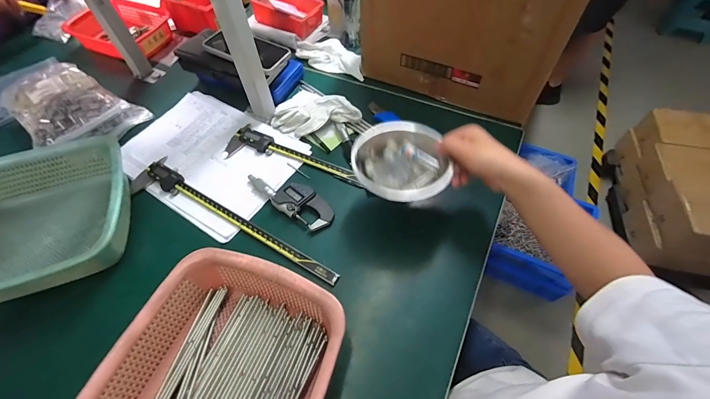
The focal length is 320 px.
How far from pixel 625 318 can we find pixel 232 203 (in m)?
0.487

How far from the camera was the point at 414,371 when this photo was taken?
1.393 ft

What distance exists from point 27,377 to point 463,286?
2.302ft

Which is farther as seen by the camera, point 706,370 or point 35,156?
point 35,156

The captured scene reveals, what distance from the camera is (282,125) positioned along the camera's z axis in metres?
0.585

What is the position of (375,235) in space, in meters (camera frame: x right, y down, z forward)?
(0.031, 0.053, 0.480)

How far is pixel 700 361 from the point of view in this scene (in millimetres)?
190

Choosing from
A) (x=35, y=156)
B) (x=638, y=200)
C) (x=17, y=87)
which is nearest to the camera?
(x=35, y=156)

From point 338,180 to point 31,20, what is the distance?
2.909ft

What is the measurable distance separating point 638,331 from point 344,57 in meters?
0.635

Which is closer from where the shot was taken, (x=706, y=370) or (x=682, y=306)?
(x=706, y=370)

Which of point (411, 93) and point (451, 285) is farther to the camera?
point (411, 93)

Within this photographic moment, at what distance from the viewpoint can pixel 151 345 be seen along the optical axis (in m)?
0.368

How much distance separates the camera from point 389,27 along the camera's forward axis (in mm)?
558

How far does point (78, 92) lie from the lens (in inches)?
21.69

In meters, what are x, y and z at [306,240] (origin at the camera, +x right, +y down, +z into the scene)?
(-0.073, 0.061, 0.483)

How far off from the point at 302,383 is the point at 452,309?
214 mm

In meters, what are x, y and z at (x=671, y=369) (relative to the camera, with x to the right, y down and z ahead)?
(0.191, 0.103, 0.196)

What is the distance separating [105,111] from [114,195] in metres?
0.219

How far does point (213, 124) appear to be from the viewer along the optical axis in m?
0.607

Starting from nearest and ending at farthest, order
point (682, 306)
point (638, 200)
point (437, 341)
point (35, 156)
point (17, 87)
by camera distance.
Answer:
point (682, 306)
point (437, 341)
point (35, 156)
point (17, 87)
point (638, 200)

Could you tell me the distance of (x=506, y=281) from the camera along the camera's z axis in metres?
1.161

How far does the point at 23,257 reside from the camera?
0.474 metres
